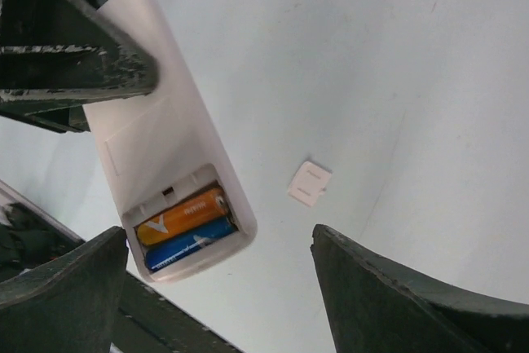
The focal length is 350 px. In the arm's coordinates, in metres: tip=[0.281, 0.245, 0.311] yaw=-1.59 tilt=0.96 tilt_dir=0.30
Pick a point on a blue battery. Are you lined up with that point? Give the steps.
Blue battery: at (190, 245)
Spot straight below the gripper: (221, 230)
Gap right in the picture ≈ -0.005 m
Gap up in the picture ≈ -0.005 m
Picture right, in the arm's axes = (cos(yaw), sin(yaw)) = (cos(-1.59), sin(-1.59)) = (-0.019, -1.000)
Picture up, in the arm's axes = (-sin(yaw), cos(yaw)) = (1.000, -0.019)
Move = gap right * picture right + gap up * picture up = -0.005 * (-0.019, -1.000) + (-0.005) * (1.000, -0.019) = (-0.005, 0.005) m
Target = tip + move = (0.281, 0.245) + (-0.005, 0.005) = (0.276, 0.250) m
Length of the move = sqrt((-0.005)^2 + 0.005^2) = 0.007 m
Lined up (within 0.02 m)? 0.007 < 0.02, so yes
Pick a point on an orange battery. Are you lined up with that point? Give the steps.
Orange battery: at (183, 216)
Spot straight below the gripper: (221, 230)
Gap right in the picture ≈ -0.007 m
Gap up in the picture ≈ 0.007 m
Picture right, in the arm's axes = (cos(yaw), sin(yaw)) = (cos(-1.59), sin(-1.59)) = (-0.019, -1.000)
Picture up, in the arm's axes = (-sin(yaw), cos(yaw)) = (1.000, -0.019)
Move = gap right * picture right + gap up * picture up = -0.007 * (-0.019, -1.000) + 0.007 * (1.000, -0.019) = (0.007, 0.007) m
Target = tip + move = (0.281, 0.245) + (0.007, 0.007) = (0.288, 0.252) m
Length of the move = sqrt(0.007^2 + 0.007^2) = 0.010 m
Lined up (within 0.02 m)? 0.010 < 0.02, so yes
